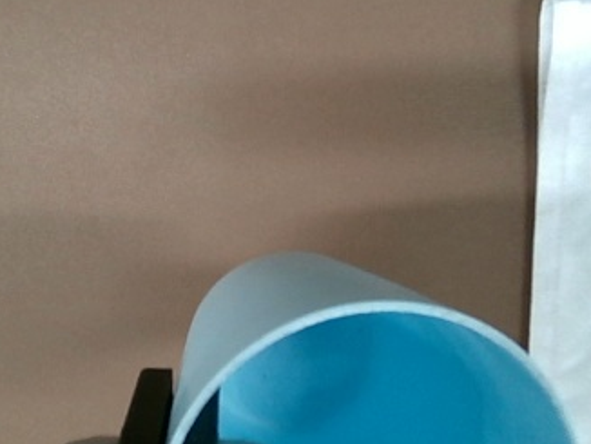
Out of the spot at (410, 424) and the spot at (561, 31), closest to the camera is the spot at (410, 424).
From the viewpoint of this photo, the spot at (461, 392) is 190 mm away.
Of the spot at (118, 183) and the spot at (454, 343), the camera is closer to the spot at (454, 343).
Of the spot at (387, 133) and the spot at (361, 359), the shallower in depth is the spot at (361, 359).
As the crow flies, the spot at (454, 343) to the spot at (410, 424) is 28 mm.
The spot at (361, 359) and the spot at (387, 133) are 104 mm apart.
